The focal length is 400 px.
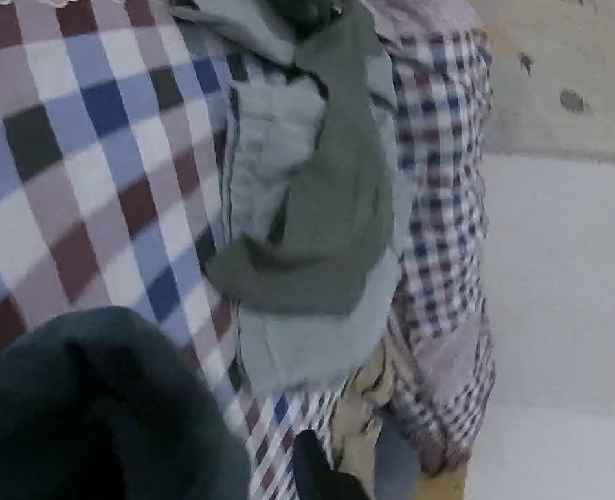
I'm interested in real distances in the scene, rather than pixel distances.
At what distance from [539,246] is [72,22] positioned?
137.3 centimetres

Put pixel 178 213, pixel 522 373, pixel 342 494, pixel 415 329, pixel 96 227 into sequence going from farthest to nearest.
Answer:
pixel 522 373 > pixel 415 329 > pixel 178 213 > pixel 96 227 > pixel 342 494

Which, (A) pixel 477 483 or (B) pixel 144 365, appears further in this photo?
(A) pixel 477 483

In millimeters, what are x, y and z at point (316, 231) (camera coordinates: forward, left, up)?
(271, -6, 13)

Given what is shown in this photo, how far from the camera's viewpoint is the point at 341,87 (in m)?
0.312

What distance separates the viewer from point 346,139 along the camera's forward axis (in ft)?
0.968

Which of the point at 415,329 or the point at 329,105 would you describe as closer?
the point at 329,105

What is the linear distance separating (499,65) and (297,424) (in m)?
1.081

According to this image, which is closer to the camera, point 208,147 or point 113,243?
point 113,243

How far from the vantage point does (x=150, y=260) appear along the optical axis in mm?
180

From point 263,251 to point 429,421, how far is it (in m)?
1.015

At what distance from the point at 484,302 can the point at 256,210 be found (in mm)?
1150

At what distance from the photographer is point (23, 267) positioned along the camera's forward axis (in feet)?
0.330

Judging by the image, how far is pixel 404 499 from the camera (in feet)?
3.425

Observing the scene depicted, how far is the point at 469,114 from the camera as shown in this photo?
26.04 inches

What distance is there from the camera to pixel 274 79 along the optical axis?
0.323 metres

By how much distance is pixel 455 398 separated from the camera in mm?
1007

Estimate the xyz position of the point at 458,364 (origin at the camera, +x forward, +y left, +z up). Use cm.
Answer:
(96.3, -40.4, -27.4)

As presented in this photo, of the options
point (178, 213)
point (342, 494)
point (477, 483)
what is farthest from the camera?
point (477, 483)

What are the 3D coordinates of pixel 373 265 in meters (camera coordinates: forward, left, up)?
(0.334, -0.055, -0.011)

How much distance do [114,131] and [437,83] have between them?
58.9 centimetres

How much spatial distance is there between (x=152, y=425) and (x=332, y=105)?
0.811ft

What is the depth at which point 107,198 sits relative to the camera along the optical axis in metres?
0.149
